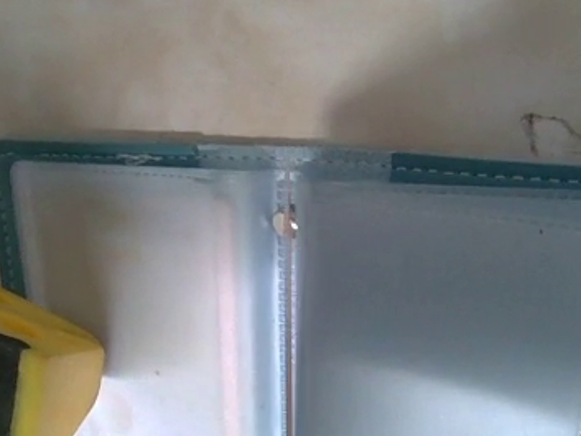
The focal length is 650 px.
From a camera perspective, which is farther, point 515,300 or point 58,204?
point 58,204

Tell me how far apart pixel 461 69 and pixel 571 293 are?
0.046 m

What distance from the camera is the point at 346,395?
14.0cm

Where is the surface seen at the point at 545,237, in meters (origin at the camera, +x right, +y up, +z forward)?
(0.047, -0.004, 0.120)

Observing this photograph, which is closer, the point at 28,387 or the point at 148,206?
the point at 28,387

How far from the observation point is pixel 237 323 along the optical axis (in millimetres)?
141

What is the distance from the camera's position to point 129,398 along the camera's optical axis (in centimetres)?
15.5

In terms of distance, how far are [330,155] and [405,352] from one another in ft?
0.143

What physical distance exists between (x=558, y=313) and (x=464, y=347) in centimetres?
1.9

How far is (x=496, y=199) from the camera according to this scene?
122mm

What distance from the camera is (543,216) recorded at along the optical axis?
0.120m

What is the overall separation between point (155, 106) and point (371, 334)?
2.67 inches

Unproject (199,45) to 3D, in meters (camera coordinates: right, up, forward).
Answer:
(-0.019, 0.035, 0.137)

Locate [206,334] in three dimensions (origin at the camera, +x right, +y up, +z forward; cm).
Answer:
(-1.9, -2.6, 14.3)

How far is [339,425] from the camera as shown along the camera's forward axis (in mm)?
141

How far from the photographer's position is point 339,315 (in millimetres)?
137

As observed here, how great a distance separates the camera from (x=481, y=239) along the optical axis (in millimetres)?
124

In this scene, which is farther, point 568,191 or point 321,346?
point 321,346

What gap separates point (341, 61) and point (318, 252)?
38 millimetres

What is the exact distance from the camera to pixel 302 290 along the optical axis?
0.453 feet
